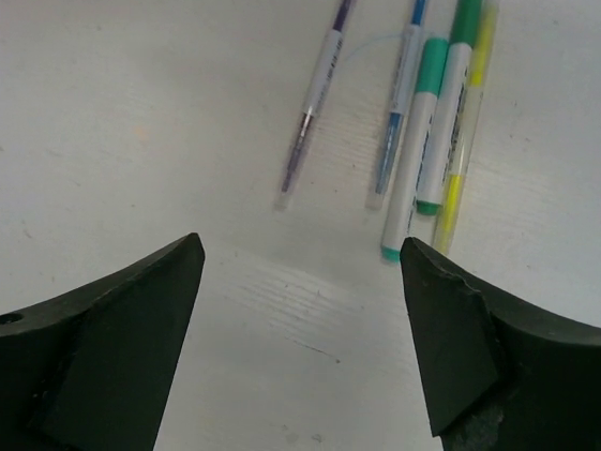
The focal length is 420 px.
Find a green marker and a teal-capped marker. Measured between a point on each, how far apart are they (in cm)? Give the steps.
Green marker: pixel (466, 17), depth ≈ 22.3 cm
Teal-capped marker: pixel (431, 71), depth ≈ 22.5 cm
Gap across the image ≈ 3.4 cm
Depth gap = 22.5 - 22.3 = 0.2 cm
Distance = sqrt(gap across the image^2 + depth gap^2) = sqrt(3.4^2 + 0.2^2) = 3.4 cm
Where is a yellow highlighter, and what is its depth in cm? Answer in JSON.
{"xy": [466, 123], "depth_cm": 22.5}
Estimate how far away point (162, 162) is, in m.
0.25
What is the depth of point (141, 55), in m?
0.25
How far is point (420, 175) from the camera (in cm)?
23.0
